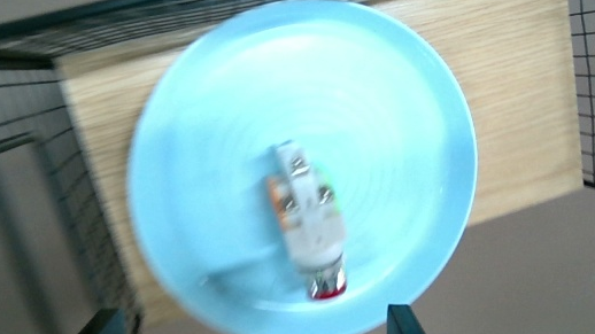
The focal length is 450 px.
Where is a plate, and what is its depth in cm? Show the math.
Pixel: (375, 109)
Edge pixels: (128, 173), (476, 173)
Size in the image = 476 - 128 = 348 px
Real size ≈ 18.5 cm
Depth = focal length × real size / size in the image = 450 × 18.5 / 348 = 23.9 cm
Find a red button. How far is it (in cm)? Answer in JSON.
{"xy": [330, 293], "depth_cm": 22.9}
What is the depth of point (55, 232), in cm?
38.5
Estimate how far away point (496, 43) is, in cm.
26.0
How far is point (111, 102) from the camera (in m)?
0.22
